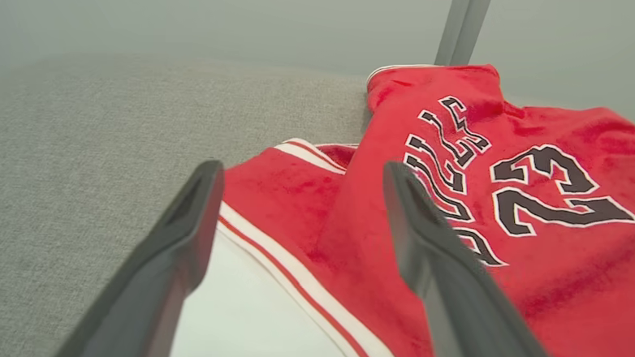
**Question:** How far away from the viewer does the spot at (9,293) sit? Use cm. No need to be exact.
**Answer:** 19 centimetres

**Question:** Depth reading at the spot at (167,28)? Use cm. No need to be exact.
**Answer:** 74 centimetres

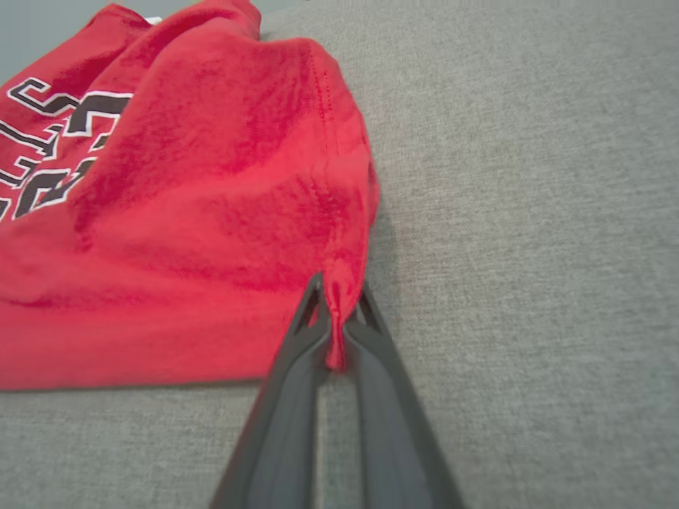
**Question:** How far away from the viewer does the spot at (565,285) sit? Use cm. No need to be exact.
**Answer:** 11 centimetres

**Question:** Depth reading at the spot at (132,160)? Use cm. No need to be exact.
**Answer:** 16 centimetres

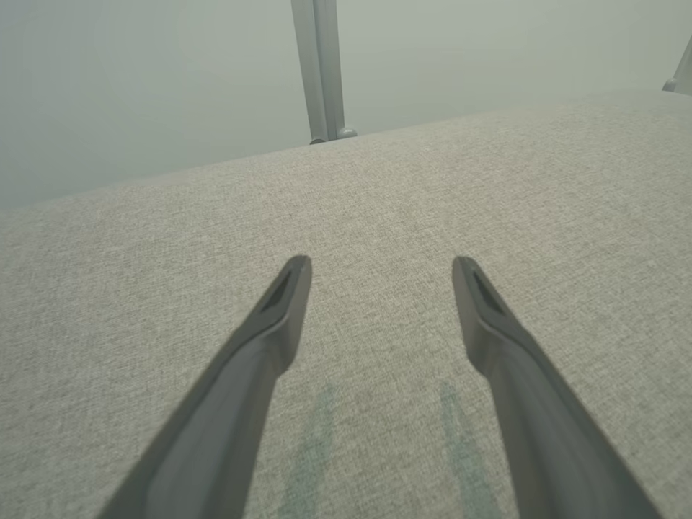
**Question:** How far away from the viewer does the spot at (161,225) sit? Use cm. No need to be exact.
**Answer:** 24 centimetres

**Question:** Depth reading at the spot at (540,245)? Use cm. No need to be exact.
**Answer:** 19 centimetres

